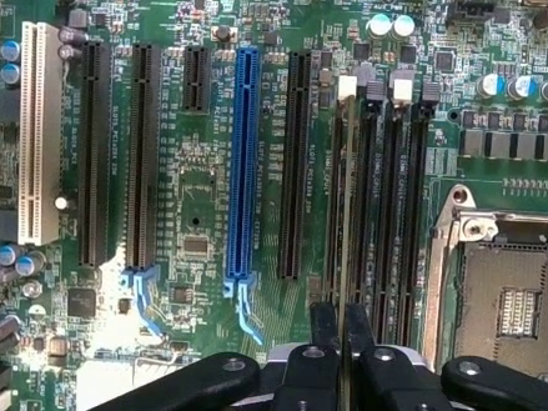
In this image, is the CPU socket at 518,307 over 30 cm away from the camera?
No.

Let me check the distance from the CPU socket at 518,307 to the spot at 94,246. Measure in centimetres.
About 17.2 cm.

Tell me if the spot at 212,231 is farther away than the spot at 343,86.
Yes.

